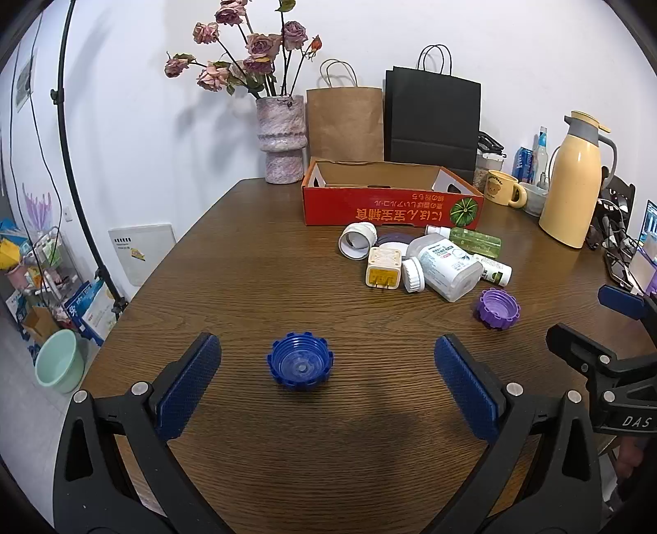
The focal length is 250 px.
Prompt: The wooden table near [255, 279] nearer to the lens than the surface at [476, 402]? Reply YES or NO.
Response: NO.

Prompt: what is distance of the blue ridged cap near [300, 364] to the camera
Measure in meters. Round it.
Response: Around 0.20 meters.

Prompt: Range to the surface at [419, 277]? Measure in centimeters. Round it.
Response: Around 26 centimeters.

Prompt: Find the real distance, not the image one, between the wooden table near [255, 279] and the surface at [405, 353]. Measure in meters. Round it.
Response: Around 0.20 meters.

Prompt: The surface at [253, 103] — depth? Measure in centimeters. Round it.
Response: Around 62 centimeters.

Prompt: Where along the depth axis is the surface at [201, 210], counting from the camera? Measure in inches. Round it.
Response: Around 32 inches.

